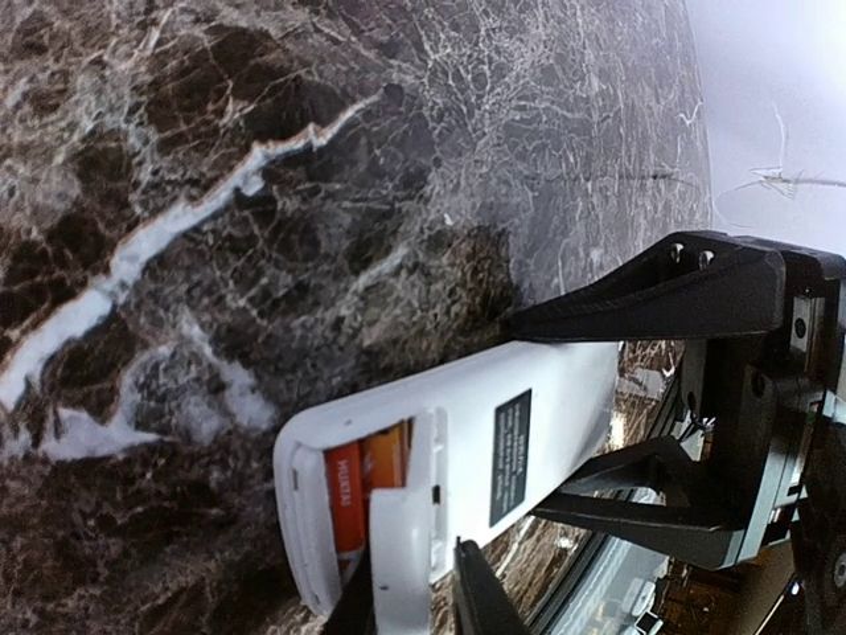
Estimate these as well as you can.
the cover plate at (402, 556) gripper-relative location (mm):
4 left, 25 up and 17 back
